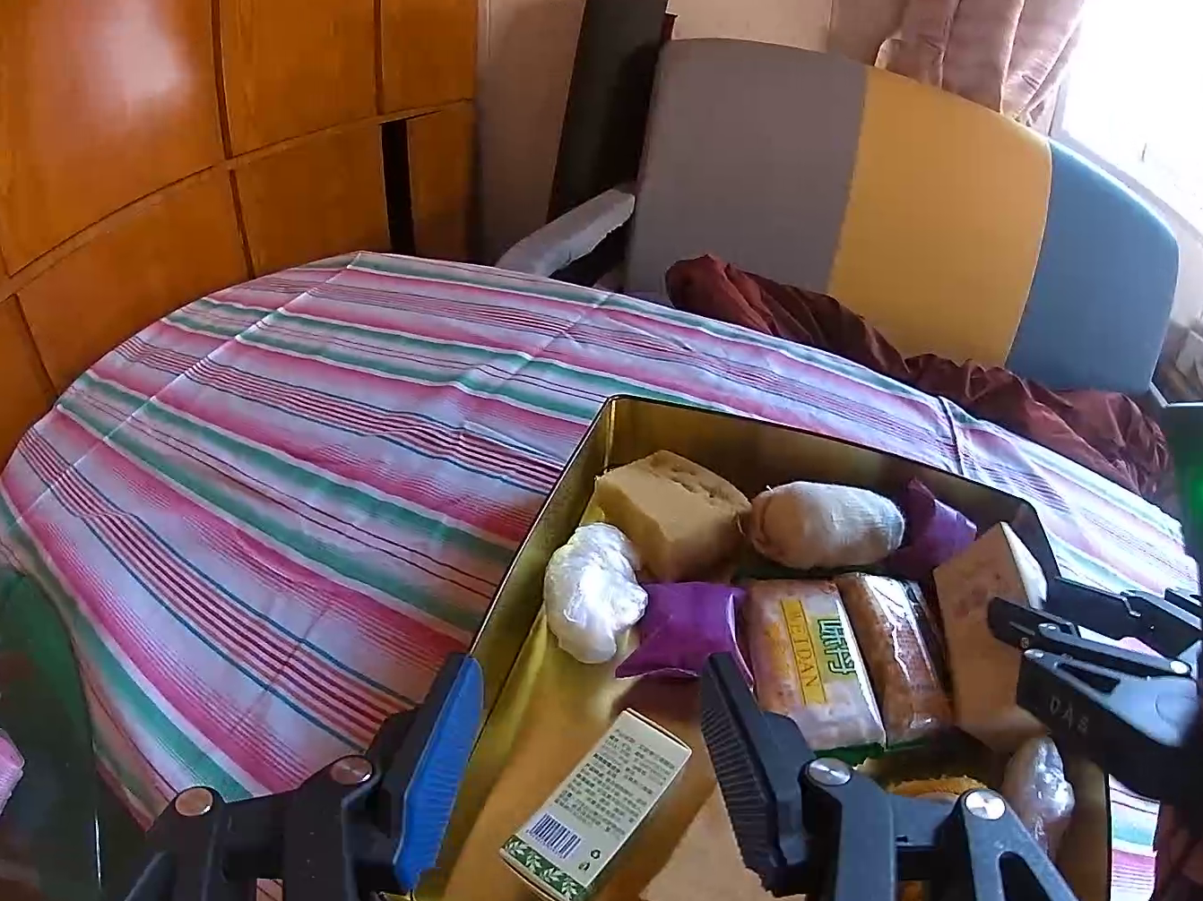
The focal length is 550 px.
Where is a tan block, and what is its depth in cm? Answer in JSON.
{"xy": [673, 511], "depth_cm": 25.9}
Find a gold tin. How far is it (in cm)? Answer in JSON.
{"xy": [528, 574], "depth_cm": 22.5}
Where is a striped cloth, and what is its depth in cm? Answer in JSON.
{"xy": [286, 431], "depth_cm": 34.9}
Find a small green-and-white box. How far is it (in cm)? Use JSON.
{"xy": [601, 798], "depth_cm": 16.0}
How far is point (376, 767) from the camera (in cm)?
7.7
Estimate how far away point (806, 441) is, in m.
0.286
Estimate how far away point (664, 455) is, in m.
0.298
